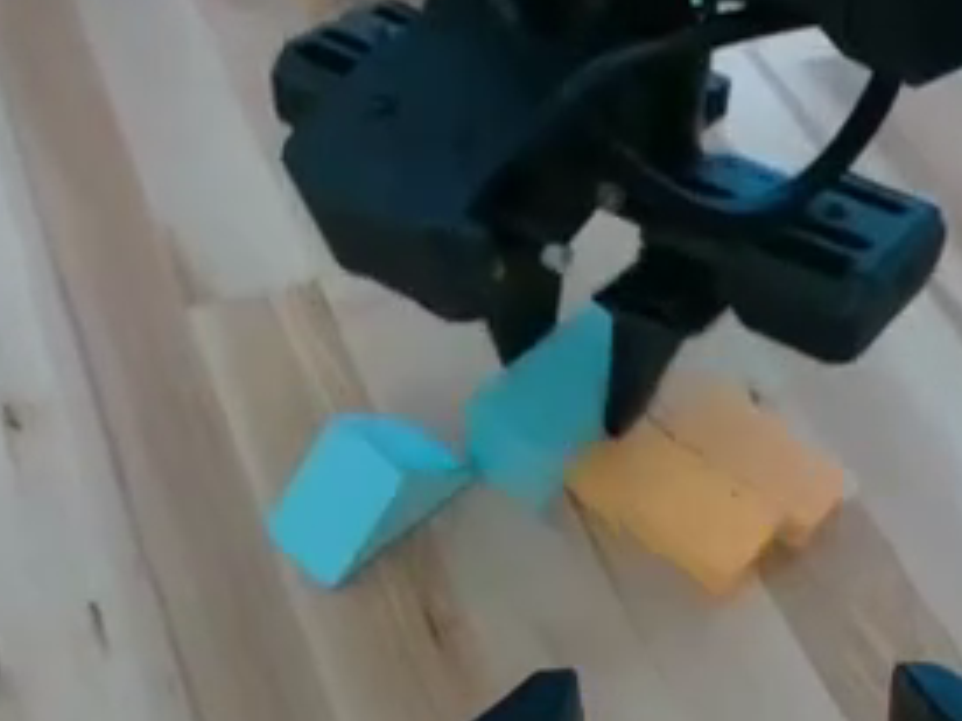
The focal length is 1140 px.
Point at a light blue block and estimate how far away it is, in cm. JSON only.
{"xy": [536, 407], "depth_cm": 33.5}
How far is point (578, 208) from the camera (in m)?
0.26
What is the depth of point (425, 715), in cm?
30.8
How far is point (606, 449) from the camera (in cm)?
35.0
